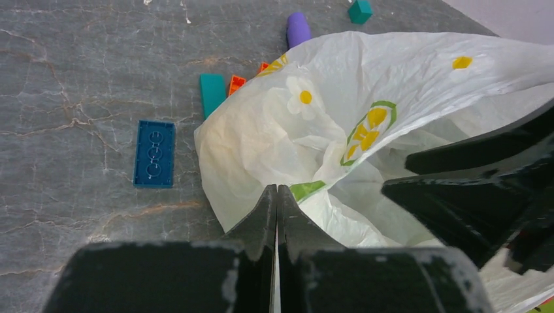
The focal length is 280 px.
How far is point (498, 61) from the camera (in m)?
0.177
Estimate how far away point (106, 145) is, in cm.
25.9
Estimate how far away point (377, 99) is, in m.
0.207
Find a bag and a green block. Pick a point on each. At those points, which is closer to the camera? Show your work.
Bag: pixel (364, 98), depth ≈ 21.9 cm
Green block: pixel (210, 81), depth ≈ 30.8 cm
Compare the depths: 21.9 < 30.8
Closer: bag
